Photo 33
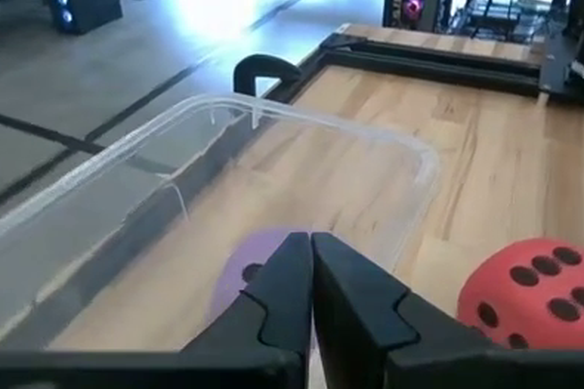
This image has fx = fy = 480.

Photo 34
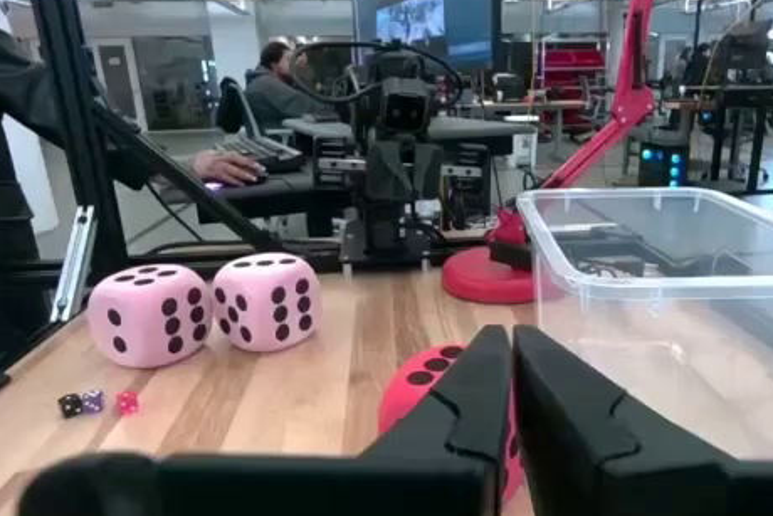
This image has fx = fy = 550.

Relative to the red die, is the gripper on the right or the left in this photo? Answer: right
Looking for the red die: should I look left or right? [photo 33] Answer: right
